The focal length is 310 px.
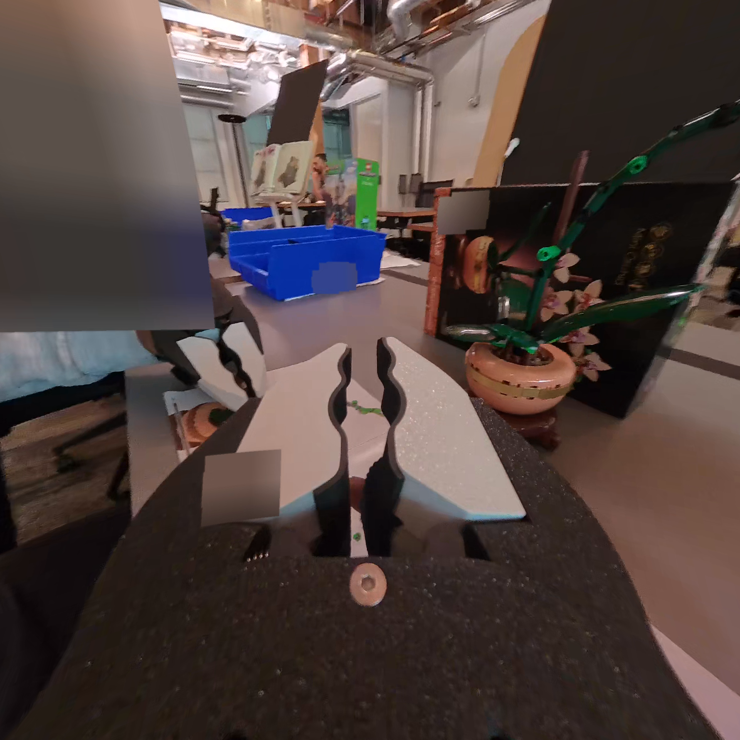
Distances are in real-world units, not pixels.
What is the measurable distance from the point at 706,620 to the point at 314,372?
229 millimetres

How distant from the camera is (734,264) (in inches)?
52.76

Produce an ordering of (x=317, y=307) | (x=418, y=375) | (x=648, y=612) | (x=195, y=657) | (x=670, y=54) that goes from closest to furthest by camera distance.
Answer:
1. (x=195, y=657)
2. (x=418, y=375)
3. (x=648, y=612)
4. (x=670, y=54)
5. (x=317, y=307)

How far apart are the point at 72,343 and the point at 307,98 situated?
49.16 inches

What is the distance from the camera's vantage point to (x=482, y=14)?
3.699 m

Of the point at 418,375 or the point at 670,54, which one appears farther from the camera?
the point at 670,54

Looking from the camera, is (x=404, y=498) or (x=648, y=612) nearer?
(x=404, y=498)

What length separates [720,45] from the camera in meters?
0.273

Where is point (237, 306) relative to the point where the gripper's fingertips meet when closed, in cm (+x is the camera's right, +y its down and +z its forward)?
(-13.7, -5.6, 18.2)

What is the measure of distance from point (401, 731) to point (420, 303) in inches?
23.50

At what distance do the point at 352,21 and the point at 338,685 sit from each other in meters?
6.505

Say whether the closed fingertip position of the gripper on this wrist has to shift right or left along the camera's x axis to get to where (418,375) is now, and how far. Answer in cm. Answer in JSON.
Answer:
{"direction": "right", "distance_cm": 1.7}

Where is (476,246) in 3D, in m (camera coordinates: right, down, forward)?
(0.123, -0.142, 0.357)

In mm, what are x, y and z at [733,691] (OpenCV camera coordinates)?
(154, 137, 132)

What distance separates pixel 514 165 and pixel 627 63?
0.422 feet

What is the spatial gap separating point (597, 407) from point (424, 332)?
23.6 centimetres

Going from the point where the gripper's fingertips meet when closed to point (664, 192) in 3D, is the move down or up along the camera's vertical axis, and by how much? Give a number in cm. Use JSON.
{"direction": "up", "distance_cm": 11.7}

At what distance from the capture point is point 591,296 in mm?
278

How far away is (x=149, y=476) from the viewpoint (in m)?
0.235

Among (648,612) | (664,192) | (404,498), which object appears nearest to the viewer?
(404,498)

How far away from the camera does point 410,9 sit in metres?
3.458

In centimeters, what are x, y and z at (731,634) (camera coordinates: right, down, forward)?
(17.4, 12.7, 14.9)

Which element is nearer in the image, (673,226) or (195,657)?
(195,657)

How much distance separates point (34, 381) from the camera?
30.1cm

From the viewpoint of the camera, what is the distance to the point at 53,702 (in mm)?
41

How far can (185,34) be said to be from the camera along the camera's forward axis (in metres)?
4.223

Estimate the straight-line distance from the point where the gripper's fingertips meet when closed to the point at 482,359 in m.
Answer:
0.137
